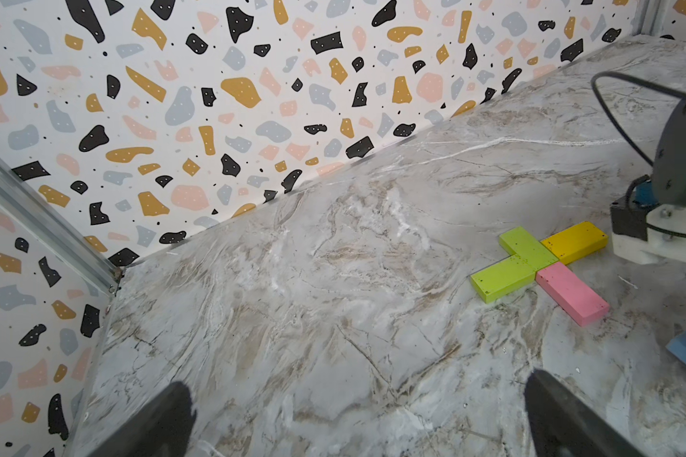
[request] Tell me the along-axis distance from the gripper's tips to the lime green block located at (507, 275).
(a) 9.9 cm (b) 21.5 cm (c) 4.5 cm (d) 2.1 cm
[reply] (b) 21.5 cm
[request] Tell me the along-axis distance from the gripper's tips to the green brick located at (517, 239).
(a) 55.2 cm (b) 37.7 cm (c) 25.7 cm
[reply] (c) 25.7 cm
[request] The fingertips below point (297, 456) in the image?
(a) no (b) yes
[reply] (a) no
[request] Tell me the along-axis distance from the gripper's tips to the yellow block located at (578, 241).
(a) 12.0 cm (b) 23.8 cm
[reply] (b) 23.8 cm
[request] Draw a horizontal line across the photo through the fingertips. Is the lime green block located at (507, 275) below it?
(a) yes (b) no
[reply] (b) no
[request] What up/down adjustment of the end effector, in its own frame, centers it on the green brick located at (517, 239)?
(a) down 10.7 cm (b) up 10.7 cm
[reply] (a) down 10.7 cm
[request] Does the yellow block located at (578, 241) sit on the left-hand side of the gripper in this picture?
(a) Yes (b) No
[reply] (b) No
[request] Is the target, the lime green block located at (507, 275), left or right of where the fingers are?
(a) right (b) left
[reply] (a) right
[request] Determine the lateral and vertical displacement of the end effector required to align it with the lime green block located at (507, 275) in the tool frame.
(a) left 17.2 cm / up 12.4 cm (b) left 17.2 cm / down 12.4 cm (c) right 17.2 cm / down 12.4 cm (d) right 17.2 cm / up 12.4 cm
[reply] (c) right 17.2 cm / down 12.4 cm
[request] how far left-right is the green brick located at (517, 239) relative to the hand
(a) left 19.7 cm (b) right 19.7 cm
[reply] (b) right 19.7 cm
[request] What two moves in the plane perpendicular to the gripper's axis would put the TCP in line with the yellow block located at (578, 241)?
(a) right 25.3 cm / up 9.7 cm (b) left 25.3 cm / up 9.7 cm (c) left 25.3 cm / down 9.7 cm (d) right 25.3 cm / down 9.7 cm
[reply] (d) right 25.3 cm / down 9.7 cm
